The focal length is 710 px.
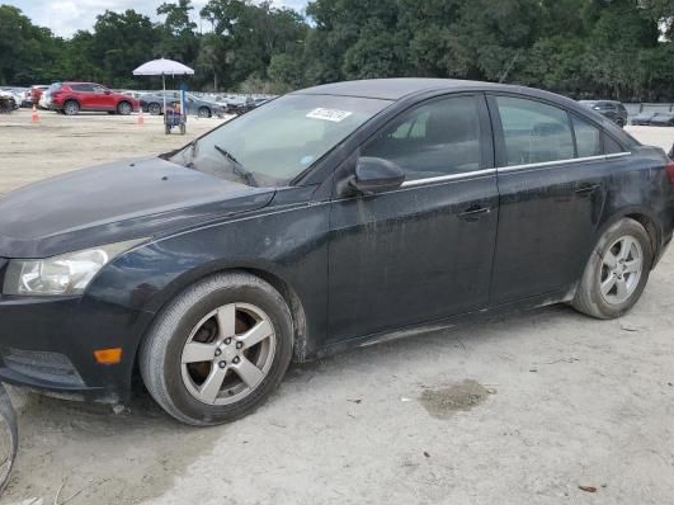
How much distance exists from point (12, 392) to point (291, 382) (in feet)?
4.65

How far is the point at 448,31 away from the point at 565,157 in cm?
7044

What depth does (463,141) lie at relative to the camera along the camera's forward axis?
4015mm

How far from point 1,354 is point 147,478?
830 mm

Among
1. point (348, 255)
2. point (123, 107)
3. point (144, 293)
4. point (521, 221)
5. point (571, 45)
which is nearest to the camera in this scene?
point (144, 293)

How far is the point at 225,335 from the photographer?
10.4 ft

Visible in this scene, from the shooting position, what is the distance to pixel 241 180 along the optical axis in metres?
3.61

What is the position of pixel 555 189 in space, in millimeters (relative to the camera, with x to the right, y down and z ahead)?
(1304, -376, 4263)

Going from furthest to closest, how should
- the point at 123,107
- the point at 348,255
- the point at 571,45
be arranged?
the point at 571,45, the point at 123,107, the point at 348,255

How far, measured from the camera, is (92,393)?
117 inches

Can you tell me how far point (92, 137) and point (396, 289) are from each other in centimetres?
1749

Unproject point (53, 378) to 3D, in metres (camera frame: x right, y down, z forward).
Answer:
(-1.20, 0.54, 2.97)

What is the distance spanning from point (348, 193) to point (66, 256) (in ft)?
4.45

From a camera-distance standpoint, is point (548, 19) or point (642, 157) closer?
point (642, 157)

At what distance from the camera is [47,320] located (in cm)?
287

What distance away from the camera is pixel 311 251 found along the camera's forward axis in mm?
3371

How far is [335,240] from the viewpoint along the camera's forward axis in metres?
3.44

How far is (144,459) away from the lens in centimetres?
299

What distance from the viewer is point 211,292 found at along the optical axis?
3085 millimetres

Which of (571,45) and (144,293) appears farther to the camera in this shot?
(571,45)

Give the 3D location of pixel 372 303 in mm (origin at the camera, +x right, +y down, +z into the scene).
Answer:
(182, 264, 3628)

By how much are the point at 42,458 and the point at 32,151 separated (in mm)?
13503
